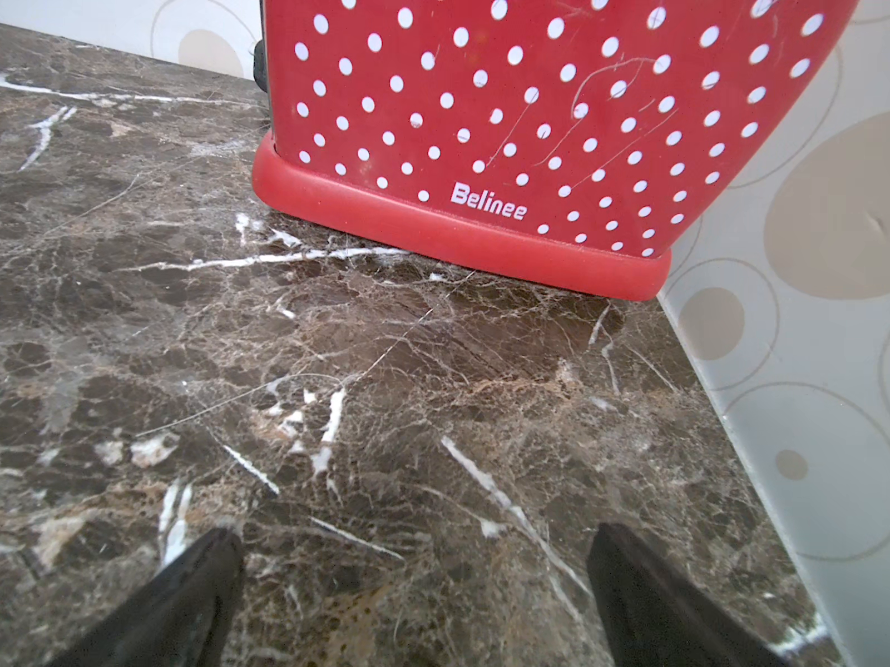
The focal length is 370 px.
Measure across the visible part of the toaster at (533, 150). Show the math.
Physical size ≈ 26.3 cm
Opposite edges: (256, 150), (757, 150)
Apparent size = 757 - 256 = 501 px
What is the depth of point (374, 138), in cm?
19.2
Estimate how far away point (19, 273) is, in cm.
18.2
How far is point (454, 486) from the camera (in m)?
0.17
